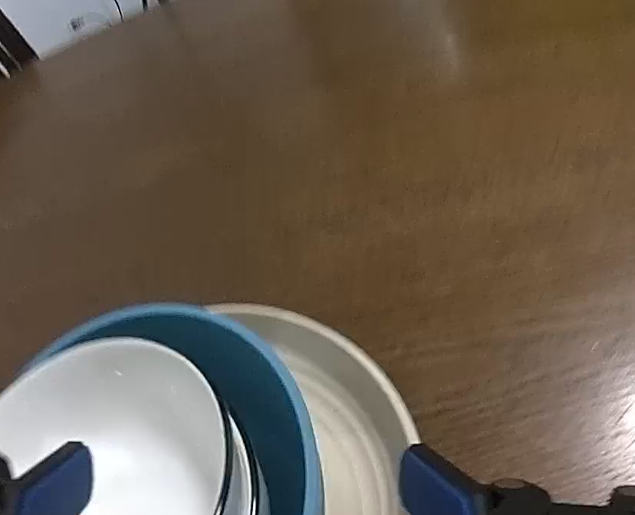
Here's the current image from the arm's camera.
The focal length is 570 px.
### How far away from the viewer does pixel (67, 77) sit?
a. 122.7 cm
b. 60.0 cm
b

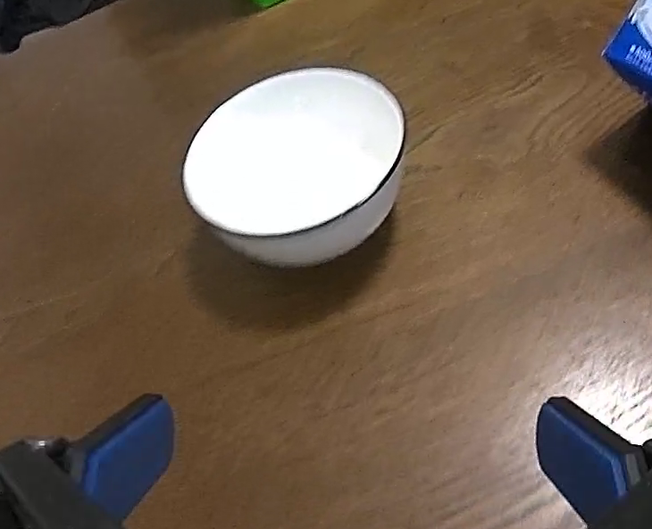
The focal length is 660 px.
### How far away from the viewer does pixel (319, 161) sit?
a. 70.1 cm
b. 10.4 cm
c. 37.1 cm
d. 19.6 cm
c

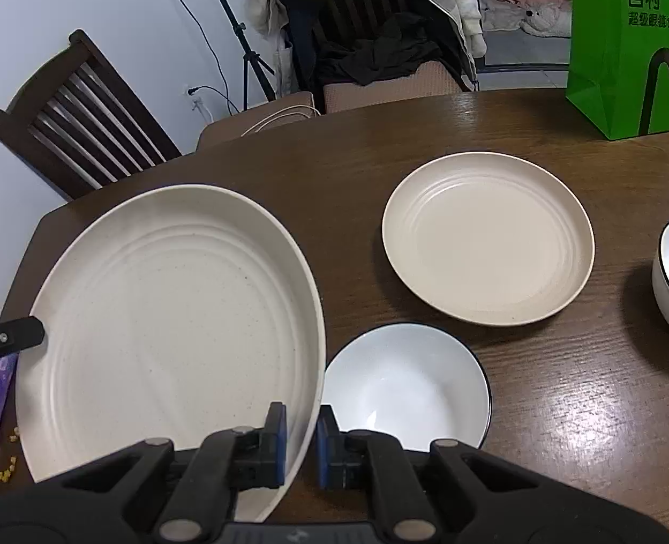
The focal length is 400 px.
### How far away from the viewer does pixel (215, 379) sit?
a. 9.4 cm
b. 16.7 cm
b

